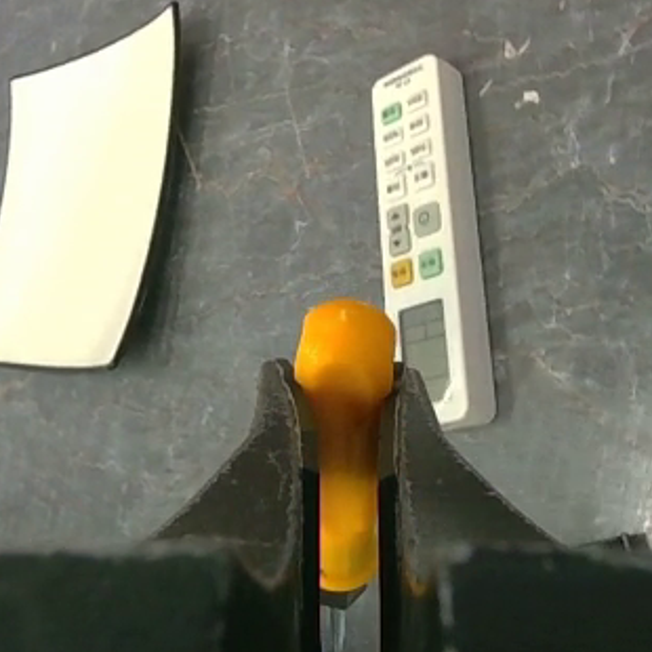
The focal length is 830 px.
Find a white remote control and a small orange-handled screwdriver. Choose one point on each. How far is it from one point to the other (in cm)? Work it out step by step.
White remote control: at (425, 186), depth ~ 31.8 cm
Small orange-handled screwdriver: at (348, 348), depth ~ 12.5 cm
Difference across the image ~ 5.4 cm
Depth difference = 31.8 - 12.5 = 19.3 cm
Straight-line distance = sqrt(difference across the image**2 + depth difference**2) = sqrt(5.4**2 + 19.3**2) = 20.0 cm
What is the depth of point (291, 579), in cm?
6.8
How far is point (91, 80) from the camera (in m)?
0.538
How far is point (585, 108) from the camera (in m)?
0.301
